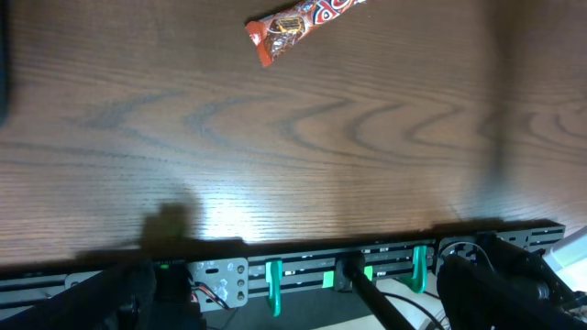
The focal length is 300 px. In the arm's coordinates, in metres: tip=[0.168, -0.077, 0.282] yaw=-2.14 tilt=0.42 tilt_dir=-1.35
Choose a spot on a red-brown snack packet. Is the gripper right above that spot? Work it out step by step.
Red-brown snack packet: pixel (276, 32)
Going straight down, the gripper lands at: (222, 155)
Gap right in the picture: about 0.063 m
Gap up in the picture: about 0.147 m
Picture right, in the arm's axes = (cos(yaw), sin(yaw)) = (cos(-2.14), sin(-2.14)) = (-0.539, -0.842)
Picture up, in the arm's axes = (-sin(yaw), cos(yaw)) = (0.842, -0.539)
Move = gap right * picture right + gap up * picture up = 0.063 * (-0.539, -0.842) + 0.147 * (0.842, -0.539) = (0.090, -0.132) m
Goal = tip + move = (0.168, -0.077) + (0.090, -0.132) = (0.258, -0.209) m
Distance to move = sqrt(0.090^2 + (-0.132)^2) = 0.160 m
Lined up (within 0.02 m)? 0.160 >= 0.02, so no
